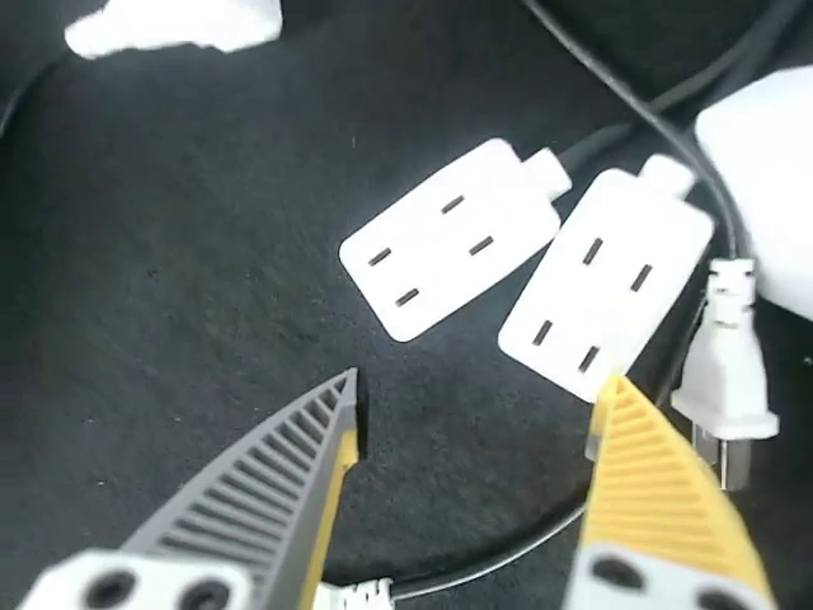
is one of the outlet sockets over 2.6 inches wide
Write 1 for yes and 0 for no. 0
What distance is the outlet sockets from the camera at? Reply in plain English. The outlet sockets sit about 5.2 inches away.
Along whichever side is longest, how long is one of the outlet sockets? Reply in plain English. Estimated 2.1 inches.
